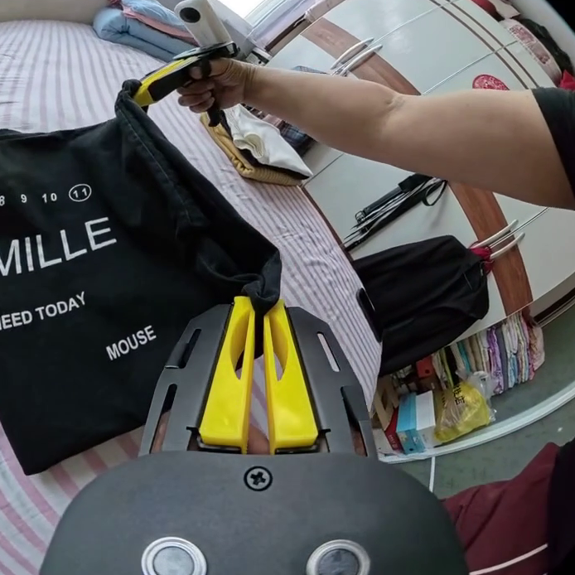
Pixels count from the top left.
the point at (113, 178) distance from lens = 22.0 cm
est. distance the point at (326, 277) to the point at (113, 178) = 58.0 cm
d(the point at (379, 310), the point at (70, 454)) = 149.5 cm
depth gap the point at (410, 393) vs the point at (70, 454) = 176.3 cm
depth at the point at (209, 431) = 5.8 cm
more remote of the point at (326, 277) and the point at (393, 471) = the point at (326, 277)
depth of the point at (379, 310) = 140.1 cm
